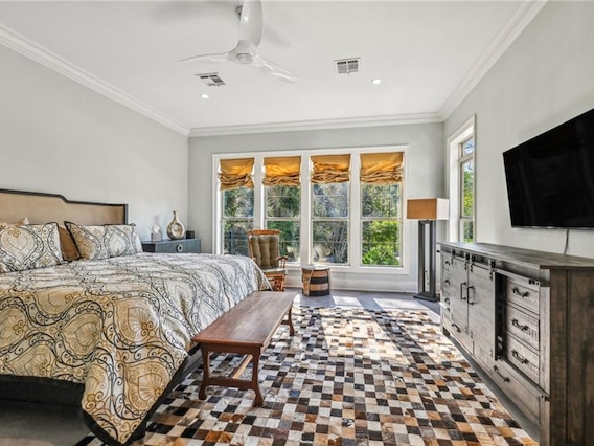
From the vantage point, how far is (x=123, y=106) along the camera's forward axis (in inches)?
167

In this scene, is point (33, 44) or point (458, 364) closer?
point (458, 364)

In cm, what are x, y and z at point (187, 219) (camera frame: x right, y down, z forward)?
(-206, -7, 579)

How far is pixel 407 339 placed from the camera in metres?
2.91

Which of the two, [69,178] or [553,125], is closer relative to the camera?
[553,125]

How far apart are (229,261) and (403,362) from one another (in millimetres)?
1856

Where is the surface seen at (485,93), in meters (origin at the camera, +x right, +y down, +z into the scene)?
(2.01, -1.37, 3.15)

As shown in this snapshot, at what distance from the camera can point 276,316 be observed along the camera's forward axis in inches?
92.6

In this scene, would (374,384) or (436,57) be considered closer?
(374,384)

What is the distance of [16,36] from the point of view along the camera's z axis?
286cm

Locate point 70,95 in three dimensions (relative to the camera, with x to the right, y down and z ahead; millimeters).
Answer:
(-2564, -1442, 3502)

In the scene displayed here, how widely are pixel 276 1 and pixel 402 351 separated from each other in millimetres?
3064

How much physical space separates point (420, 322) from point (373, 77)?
9.48 ft

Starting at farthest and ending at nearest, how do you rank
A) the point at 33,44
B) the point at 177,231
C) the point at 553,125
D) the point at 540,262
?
the point at 177,231, the point at 33,44, the point at 553,125, the point at 540,262

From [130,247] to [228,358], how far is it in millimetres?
1867

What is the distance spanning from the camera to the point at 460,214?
4319 mm

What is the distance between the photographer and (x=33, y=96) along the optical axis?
3.12 meters

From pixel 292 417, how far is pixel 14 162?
3385 mm

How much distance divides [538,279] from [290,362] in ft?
5.93

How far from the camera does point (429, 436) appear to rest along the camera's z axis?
1.60 m

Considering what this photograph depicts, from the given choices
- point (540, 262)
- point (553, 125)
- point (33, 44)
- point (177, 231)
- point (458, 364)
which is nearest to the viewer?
point (540, 262)

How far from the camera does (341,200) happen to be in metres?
5.24

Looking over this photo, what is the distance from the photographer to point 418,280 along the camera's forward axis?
178 inches
